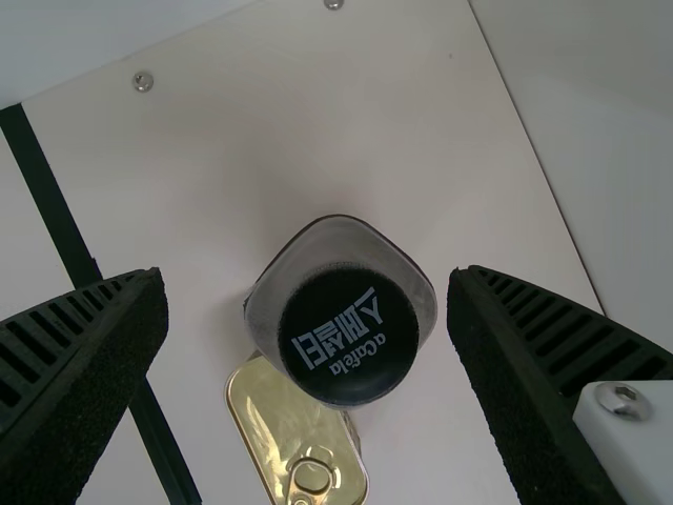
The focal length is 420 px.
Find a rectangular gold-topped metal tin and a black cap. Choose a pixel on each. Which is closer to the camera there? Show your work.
Rectangular gold-topped metal tin: at (302, 442), depth ≈ 22.7 cm
Black cap: at (349, 325), depth ≈ 11.2 cm
Compare the depths: 11.2 < 22.7
Closer: black cap
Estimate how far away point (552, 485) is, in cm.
6.2
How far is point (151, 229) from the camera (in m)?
0.274
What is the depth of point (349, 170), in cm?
27.7
